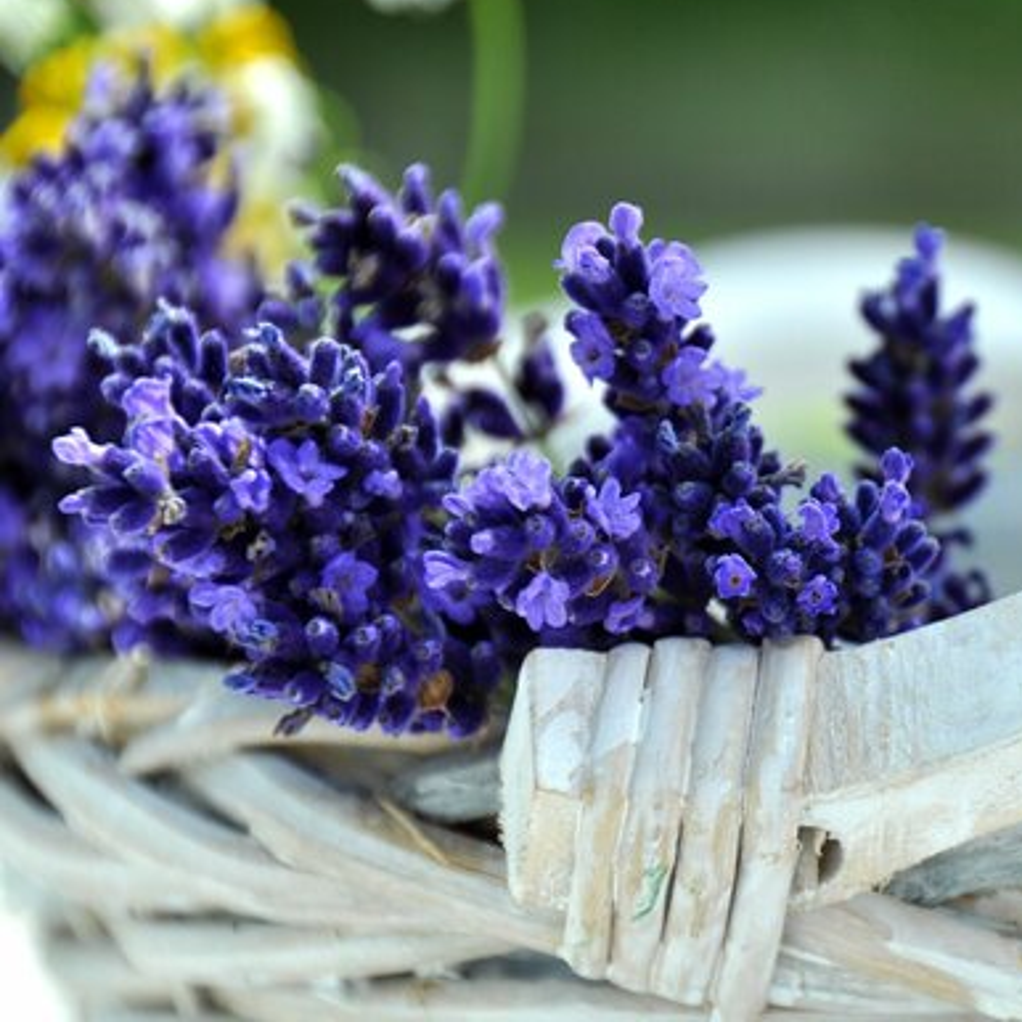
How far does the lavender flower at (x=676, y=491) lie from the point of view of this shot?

0.354 m

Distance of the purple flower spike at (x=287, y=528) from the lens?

0.352 m

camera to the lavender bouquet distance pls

0.357 m

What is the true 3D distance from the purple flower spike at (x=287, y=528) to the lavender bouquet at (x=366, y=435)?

0.015 m

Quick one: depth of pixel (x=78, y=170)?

0.446 m

